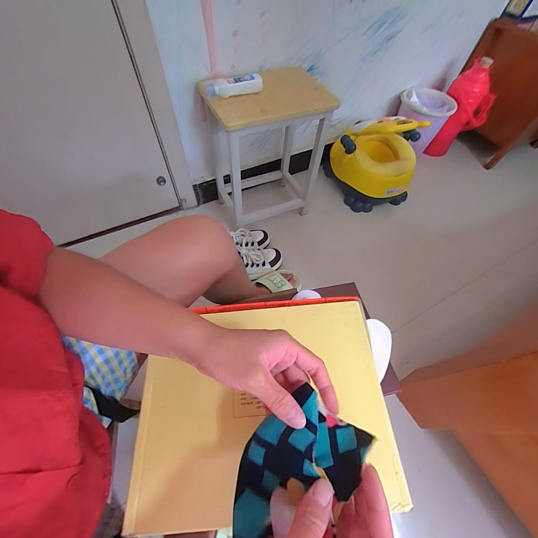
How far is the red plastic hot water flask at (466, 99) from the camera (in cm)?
114.5
